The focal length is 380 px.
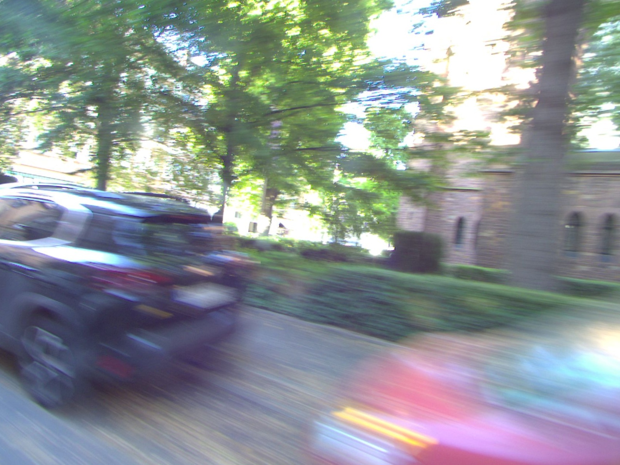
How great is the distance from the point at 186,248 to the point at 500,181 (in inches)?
623

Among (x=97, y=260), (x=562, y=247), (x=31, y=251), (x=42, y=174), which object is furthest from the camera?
(x=42, y=174)

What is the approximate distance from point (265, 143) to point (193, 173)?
34.0 feet

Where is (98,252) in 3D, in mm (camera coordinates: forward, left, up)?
(2847, 1576, -142)

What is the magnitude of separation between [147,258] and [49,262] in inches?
28.0

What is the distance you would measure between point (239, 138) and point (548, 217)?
5004 millimetres

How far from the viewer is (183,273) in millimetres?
3055

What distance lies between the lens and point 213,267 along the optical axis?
345cm

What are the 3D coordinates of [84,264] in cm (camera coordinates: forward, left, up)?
(280, 166, -23)

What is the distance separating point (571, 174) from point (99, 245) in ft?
20.4

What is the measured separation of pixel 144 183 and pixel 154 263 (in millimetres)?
18260

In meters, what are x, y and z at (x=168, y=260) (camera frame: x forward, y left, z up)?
(2.92, 1.08, -0.21)

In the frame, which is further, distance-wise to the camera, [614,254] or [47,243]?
[614,254]

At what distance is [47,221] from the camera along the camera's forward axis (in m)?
3.28

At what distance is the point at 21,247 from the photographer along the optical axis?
126 inches

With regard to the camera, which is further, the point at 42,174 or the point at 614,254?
the point at 42,174

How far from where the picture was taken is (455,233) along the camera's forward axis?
2158cm

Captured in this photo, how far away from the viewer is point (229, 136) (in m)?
6.67

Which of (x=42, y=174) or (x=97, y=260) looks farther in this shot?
(x=42, y=174)

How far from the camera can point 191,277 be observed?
10.2 ft

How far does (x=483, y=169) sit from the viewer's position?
6.83m

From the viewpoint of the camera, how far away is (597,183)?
14377mm

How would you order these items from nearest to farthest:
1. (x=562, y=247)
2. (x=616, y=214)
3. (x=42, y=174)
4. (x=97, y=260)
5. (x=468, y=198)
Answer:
(x=97, y=260) → (x=562, y=247) → (x=616, y=214) → (x=468, y=198) → (x=42, y=174)
